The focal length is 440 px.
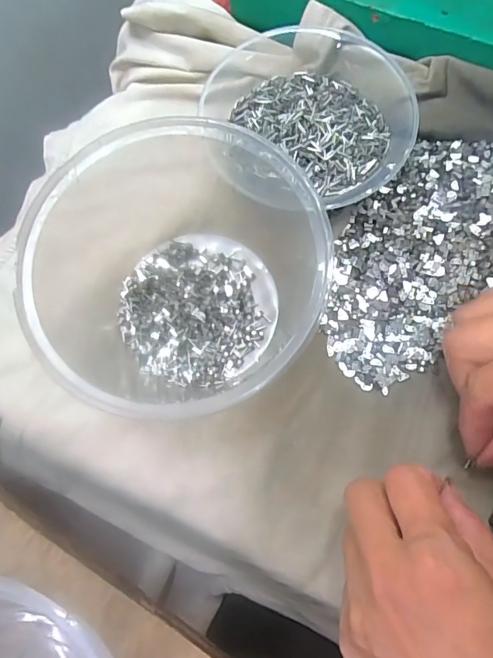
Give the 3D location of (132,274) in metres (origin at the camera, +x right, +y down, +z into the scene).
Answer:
(-0.072, -0.034, 0.280)

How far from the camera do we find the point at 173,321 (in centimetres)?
26.7

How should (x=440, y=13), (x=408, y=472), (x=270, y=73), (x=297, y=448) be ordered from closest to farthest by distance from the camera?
(x=408, y=472)
(x=297, y=448)
(x=440, y=13)
(x=270, y=73)

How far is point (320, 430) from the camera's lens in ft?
0.803

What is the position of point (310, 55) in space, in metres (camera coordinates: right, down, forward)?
(0.042, -0.178, 0.290)

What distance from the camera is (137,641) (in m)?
0.194

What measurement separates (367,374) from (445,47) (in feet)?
0.684

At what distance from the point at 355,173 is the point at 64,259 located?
18.0cm

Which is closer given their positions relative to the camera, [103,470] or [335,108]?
[103,470]

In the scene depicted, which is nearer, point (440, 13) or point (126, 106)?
point (440, 13)

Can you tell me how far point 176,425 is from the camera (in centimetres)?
25.1

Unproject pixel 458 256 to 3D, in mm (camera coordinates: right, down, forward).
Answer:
(123, -42, 257)

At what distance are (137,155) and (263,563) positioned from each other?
0.221 meters

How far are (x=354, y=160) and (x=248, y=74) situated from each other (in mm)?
110

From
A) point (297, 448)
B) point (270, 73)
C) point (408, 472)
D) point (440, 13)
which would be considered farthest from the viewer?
point (270, 73)

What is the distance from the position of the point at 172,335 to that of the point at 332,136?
0.500 feet

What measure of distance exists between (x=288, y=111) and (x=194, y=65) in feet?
0.308

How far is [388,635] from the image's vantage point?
0.167 m

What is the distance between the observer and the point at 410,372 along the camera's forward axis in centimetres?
24.9

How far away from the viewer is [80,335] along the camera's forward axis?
0.264 m

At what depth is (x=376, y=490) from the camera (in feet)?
0.680

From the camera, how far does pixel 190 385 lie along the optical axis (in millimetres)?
260

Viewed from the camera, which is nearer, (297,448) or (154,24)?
(297,448)
